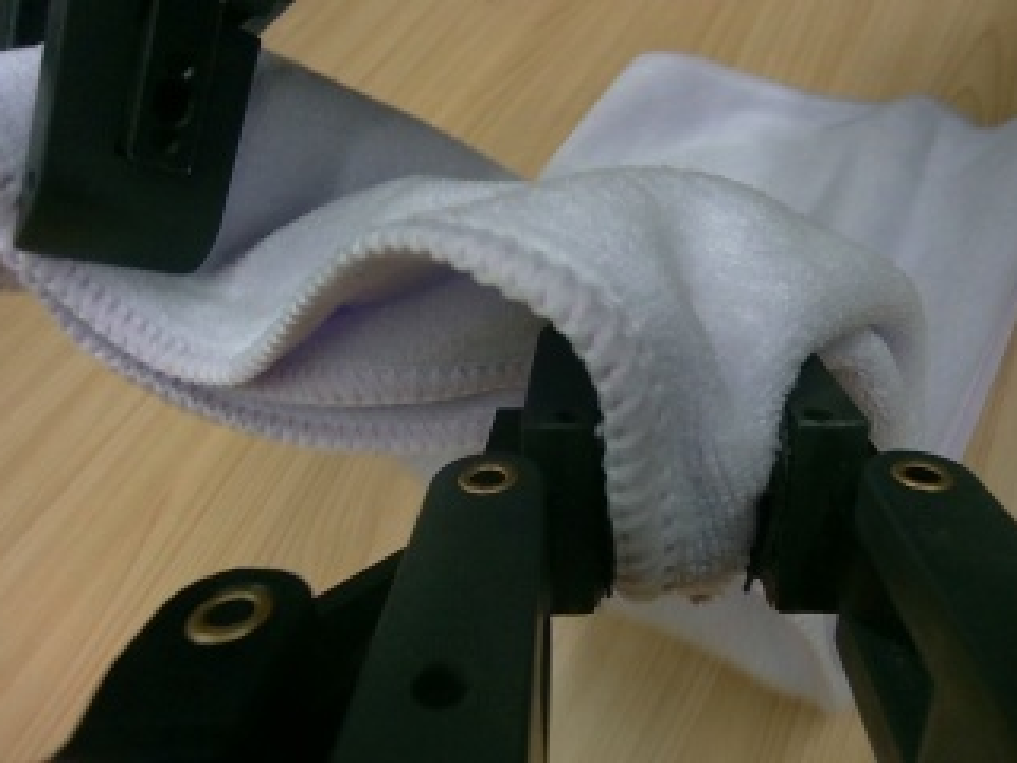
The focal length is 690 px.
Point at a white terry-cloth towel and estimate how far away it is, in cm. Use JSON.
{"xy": [344, 335], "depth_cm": 10.5}
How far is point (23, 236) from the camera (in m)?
0.086
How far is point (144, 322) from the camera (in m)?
0.105
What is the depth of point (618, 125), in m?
0.328
